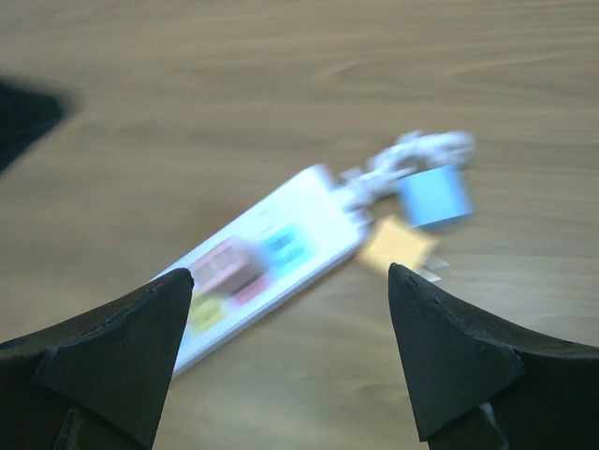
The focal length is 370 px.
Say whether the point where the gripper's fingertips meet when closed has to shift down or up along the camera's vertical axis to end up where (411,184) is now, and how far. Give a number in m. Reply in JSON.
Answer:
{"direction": "up", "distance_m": 0.054}

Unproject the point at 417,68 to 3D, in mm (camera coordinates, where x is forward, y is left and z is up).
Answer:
(347, -110, 150)

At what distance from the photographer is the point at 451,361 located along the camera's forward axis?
0.280ft

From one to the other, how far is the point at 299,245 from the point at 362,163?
0.320 feet

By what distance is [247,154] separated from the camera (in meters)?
0.364

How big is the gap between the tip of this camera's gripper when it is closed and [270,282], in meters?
0.155

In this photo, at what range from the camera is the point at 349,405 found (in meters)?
0.290

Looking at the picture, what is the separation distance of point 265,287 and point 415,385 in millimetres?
198

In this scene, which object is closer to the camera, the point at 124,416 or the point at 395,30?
the point at 124,416

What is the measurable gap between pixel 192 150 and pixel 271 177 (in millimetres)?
93

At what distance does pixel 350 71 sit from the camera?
1.185 feet

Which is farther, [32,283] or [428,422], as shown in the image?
[32,283]

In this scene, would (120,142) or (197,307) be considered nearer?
(197,307)

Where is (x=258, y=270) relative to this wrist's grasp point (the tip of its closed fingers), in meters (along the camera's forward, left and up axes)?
(0.156, 0.030, -0.016)

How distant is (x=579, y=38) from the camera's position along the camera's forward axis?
321 millimetres

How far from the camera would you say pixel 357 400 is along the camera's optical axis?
0.289 m

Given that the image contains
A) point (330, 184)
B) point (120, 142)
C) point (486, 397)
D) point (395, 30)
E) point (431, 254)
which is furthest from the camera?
point (120, 142)

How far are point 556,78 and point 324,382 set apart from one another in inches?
12.83

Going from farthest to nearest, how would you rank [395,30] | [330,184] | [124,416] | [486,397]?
[395,30] > [330,184] > [124,416] > [486,397]

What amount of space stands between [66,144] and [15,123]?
0.839 ft

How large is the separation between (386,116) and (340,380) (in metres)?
0.234

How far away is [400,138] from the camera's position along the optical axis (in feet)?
1.097

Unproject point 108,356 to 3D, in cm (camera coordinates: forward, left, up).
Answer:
(8.7, 4.6, -3.0)

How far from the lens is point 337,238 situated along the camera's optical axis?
29.7 centimetres

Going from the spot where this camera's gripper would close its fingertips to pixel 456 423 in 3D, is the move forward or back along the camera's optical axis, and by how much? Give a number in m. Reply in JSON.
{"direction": "back", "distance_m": 0.065}

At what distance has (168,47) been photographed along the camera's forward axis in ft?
1.375

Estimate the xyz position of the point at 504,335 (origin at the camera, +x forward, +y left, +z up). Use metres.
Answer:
(0.077, -0.043, -0.023)
